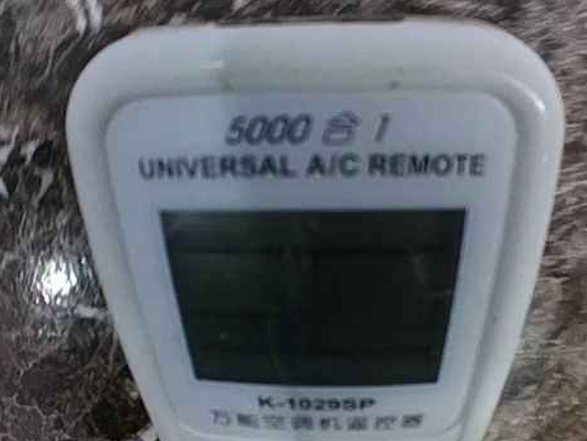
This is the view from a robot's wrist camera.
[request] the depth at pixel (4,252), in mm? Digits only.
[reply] 114
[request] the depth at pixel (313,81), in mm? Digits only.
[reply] 38
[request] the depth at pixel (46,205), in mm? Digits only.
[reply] 117
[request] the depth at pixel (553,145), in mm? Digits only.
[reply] 37
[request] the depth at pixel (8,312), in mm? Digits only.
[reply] 113
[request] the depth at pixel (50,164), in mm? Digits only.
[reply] 117
